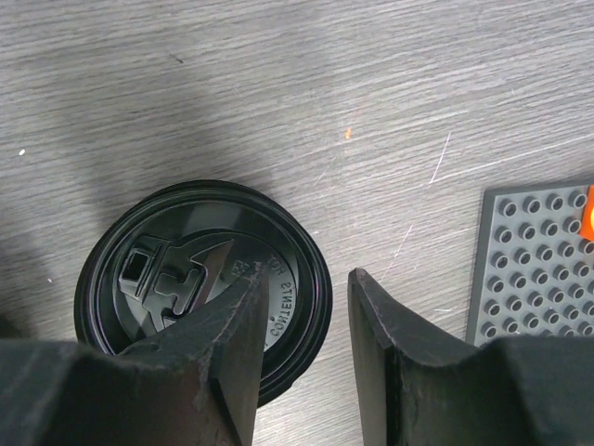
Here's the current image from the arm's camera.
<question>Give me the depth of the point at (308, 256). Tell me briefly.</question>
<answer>Looks like 15.6cm.</answer>
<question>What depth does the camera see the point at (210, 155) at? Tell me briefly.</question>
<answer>About 18.3cm from the camera.</answer>
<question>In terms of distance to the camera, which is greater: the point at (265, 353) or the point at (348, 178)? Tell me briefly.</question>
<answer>The point at (348, 178), I'd say.</answer>
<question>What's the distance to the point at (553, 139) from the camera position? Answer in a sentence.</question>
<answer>Its depth is about 22.1cm.</answer>
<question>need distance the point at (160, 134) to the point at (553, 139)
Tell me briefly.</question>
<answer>Roughly 21.0cm.</answer>
